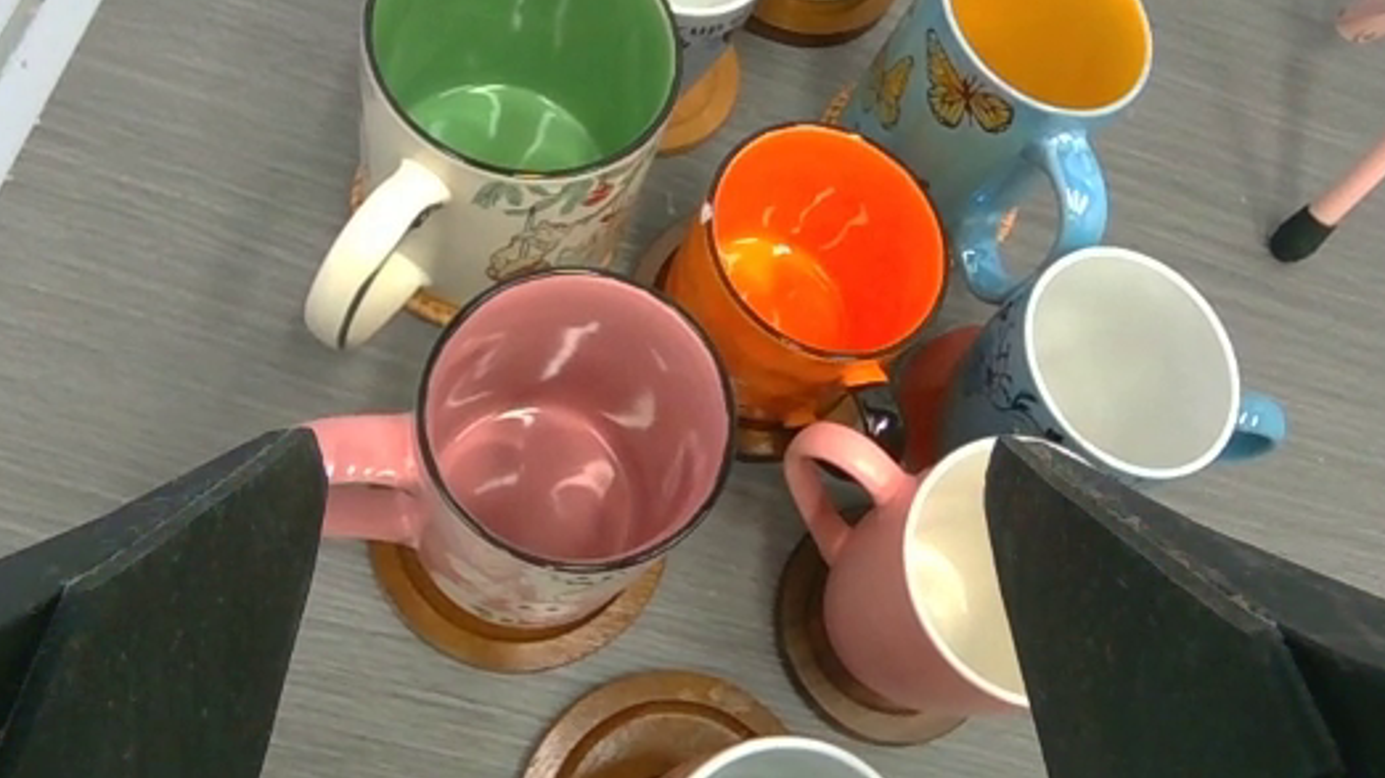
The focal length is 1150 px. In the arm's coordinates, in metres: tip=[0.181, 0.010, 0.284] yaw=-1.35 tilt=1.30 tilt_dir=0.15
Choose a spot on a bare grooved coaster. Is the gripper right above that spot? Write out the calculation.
Bare grooved coaster: at (652, 721)
Where the gripper would land: (471, 689)
Gap right in the picture: about 0.061 m
Gap up in the picture: about -0.010 m
Picture right, in the arm's axes = (cos(yaw), sin(yaw)) = (cos(-1.35), sin(-1.35)) = (0.219, -0.976)
Picture up, in the arm's axes = (-sin(yaw), cos(yaw)) = (0.976, 0.219)
Move = gap right * picture right + gap up * picture up = 0.061 * (0.219, -0.976) + (-0.010) * (0.976, 0.219) = (0.004, -0.062) m
Target = tip + move = (0.181, 0.010) + (0.004, -0.062) = (0.185, -0.052) m
Length of the move = sqrt(0.004^2 + (-0.062)^2) = 0.062 m
Lined up (within 0.02 m)? 0.062 >= 0.02, so no
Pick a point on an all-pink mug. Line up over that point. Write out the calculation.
All-pink mug: at (544, 477)
Where the gripper would land: (471, 689)
Gap right in the picture: about 0.019 m
Gap up in the picture: about 0.073 m
Picture right, in the arm's axes = (cos(yaw), sin(yaw)) = (cos(-1.35), sin(-1.35)) = (0.219, -0.976)
Picture up, in the arm's axes = (-sin(yaw), cos(yaw)) = (0.976, 0.219)
Move = gap right * picture right + gap up * picture up = 0.019 * (0.219, -0.976) + 0.073 * (0.976, 0.219) = (0.075, -0.003) m
Target = tip + move = (0.181, 0.010) + (0.075, -0.003) = (0.256, 0.007) m
Length of the move = sqrt(0.075^2 + (-0.003)^2) = 0.075 m
Already lined up (within 0.02 m)? 0.075 >= 0.02, so no
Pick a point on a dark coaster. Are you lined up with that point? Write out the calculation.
Dark coaster: at (864, 715)
Where the gripper would land: (471, 689)
Gap right in the picture: about 0.141 m
Gap up in the picture: about -0.006 m
Picture right, in the arm's axes = (cos(yaw), sin(yaw)) = (cos(-1.35), sin(-1.35)) = (0.219, -0.976)
Picture up, in the arm's axes = (-sin(yaw), cos(yaw)) = (0.976, 0.219)
Move = gap right * picture right + gap up * picture up = 0.141 * (0.219, -0.976) + (-0.006) * (0.976, 0.219) = (0.025, -0.139) m
Target = tip + move = (0.181, 0.010) + (0.025, -0.139) = (0.206, -0.129) m
Length of the move = sqrt(0.025^2 + (-0.139)^2) = 0.141 m
Lined up (within 0.02 m)? 0.141 >= 0.02, so no
